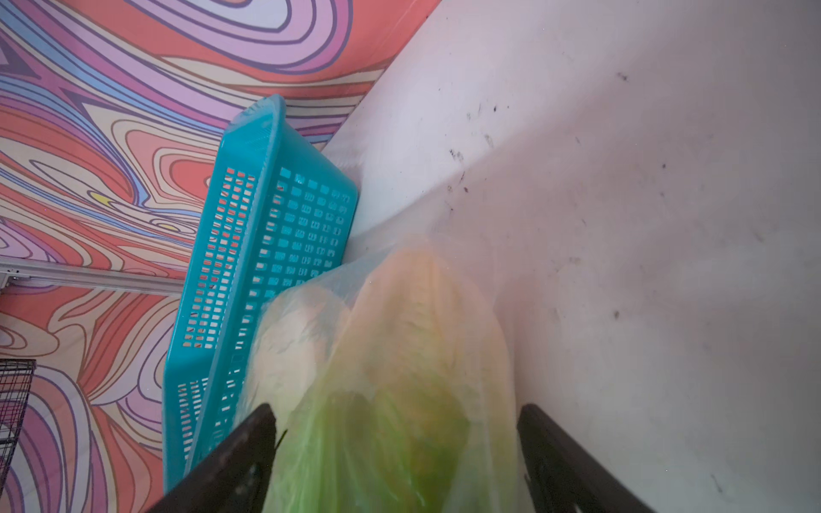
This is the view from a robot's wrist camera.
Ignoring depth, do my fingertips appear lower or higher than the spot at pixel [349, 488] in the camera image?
higher
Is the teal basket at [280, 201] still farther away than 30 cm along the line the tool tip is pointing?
no
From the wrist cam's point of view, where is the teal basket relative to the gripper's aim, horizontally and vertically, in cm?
9.8 cm left; 1.9 cm up
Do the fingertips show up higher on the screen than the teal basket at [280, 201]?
no
